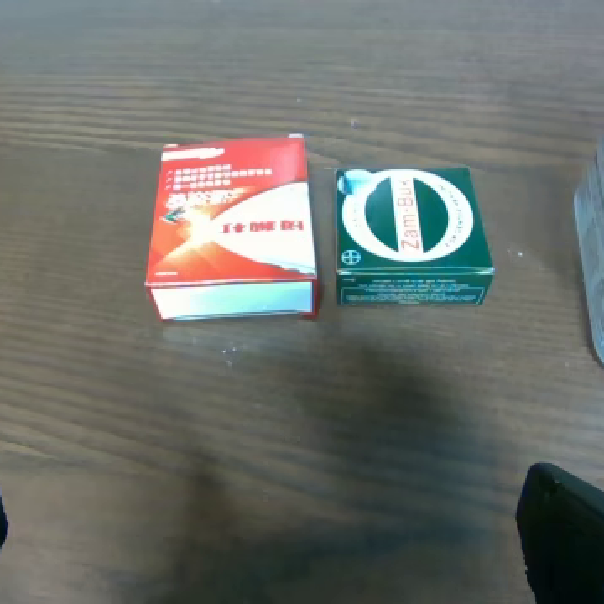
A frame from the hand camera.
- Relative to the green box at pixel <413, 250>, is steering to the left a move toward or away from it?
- Away from
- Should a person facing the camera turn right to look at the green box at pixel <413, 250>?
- No
